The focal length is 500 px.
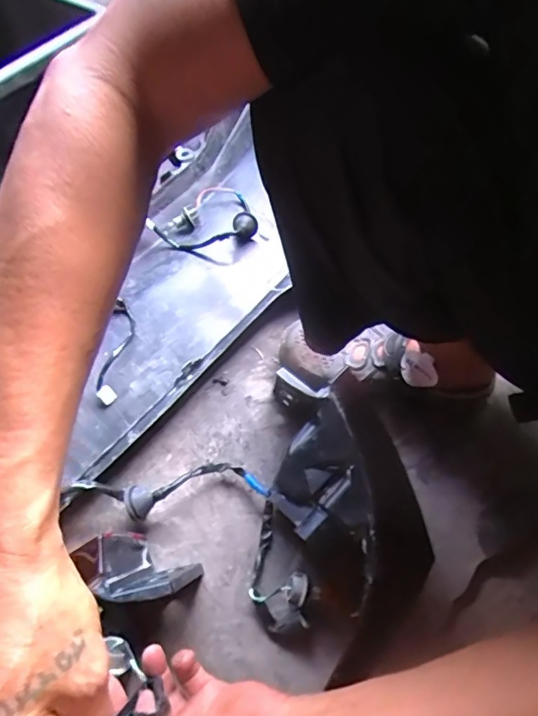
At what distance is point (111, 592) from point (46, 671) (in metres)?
0.203

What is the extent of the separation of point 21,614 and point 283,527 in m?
0.366

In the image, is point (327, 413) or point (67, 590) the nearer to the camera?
point (67, 590)

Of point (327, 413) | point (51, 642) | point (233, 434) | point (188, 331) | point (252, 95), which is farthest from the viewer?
point (188, 331)

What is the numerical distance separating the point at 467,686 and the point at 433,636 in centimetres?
27.5

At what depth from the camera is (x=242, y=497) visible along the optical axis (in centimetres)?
57.6

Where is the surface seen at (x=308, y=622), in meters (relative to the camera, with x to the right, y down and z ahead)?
(0.039, 0.264, 0.498)

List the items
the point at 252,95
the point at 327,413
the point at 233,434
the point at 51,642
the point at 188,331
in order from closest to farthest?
1. the point at 51,642
2. the point at 252,95
3. the point at 327,413
4. the point at 233,434
5. the point at 188,331

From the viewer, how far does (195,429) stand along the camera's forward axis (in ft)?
2.031

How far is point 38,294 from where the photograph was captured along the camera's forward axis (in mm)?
245

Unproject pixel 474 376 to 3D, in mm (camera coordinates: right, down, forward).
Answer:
(253, 22, 615)

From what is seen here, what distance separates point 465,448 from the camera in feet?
2.070

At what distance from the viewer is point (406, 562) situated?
42.8 cm

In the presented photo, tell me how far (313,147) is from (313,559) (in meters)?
0.406

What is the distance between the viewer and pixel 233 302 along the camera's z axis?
2.247 ft

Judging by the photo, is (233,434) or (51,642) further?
(233,434)

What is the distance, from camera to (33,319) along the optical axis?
245mm

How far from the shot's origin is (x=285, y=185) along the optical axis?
31.4 centimetres

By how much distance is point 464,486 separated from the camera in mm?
606

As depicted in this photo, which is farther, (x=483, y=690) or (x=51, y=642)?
(x=483, y=690)

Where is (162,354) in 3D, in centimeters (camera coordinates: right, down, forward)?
(-14.2, -0.5, 66.4)

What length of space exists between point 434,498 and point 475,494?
0.181 ft

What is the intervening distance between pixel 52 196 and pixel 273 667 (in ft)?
1.563
